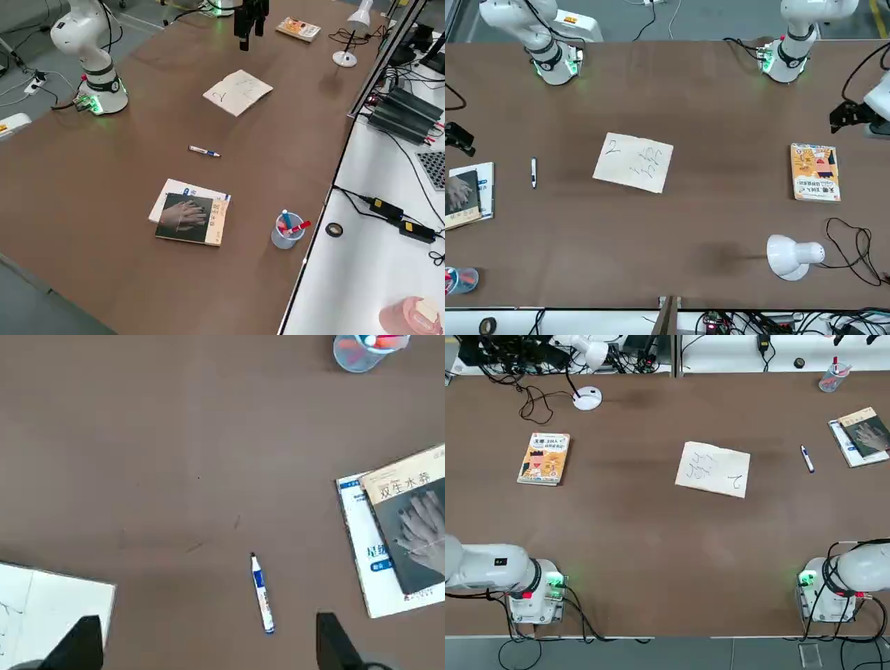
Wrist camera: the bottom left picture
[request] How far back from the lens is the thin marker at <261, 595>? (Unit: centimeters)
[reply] 60.5
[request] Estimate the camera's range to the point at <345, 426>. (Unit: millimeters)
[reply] 607
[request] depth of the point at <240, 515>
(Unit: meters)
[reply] 0.613
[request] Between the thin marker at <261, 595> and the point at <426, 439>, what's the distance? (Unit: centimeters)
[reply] 38.5
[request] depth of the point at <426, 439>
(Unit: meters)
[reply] 0.604
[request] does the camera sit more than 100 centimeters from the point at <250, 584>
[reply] No.
